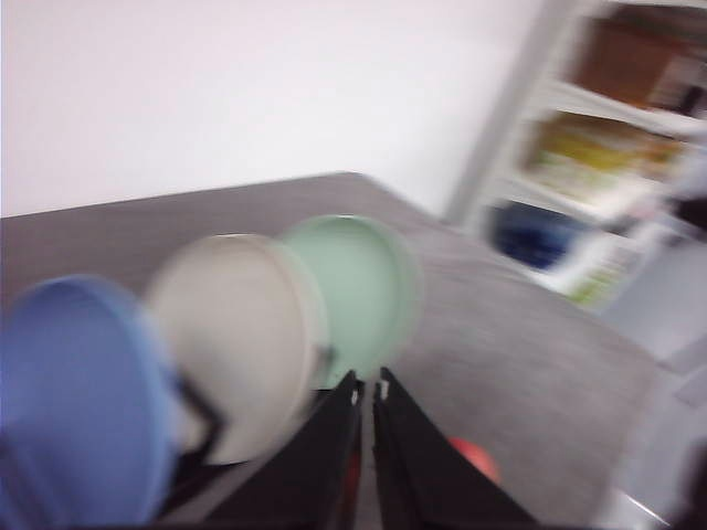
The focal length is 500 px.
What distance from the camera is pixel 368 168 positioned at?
134.1 cm

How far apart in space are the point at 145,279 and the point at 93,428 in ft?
1.146

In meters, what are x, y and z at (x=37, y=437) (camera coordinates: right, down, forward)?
(-0.257, 0.135, 0.391)

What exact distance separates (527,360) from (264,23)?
702 millimetres

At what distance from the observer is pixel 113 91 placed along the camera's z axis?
71.8cm

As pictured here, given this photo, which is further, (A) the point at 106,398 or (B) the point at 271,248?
(B) the point at 271,248

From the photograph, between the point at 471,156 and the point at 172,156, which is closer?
the point at 172,156

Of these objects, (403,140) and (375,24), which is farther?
(403,140)

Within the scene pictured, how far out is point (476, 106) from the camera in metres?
1.587

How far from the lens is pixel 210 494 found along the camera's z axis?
18.06 inches

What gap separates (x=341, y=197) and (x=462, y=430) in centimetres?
64.7

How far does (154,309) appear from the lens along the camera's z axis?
19.79 inches

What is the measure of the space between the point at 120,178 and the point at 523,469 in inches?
28.69

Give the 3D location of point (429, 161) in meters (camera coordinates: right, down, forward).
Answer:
(0.190, -0.318, 1.556)

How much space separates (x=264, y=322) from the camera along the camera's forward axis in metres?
0.465

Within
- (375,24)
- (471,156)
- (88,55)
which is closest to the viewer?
(88,55)

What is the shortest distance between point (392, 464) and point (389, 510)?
0.015 m

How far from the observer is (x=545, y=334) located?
0.860 m

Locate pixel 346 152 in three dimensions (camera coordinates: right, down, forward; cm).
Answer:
(-5.3, -27.4, 123.5)

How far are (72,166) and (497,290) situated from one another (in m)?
0.734

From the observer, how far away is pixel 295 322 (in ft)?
1.454

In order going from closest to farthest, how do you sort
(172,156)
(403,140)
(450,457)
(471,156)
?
(450,457), (172,156), (403,140), (471,156)

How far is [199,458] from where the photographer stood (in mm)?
445
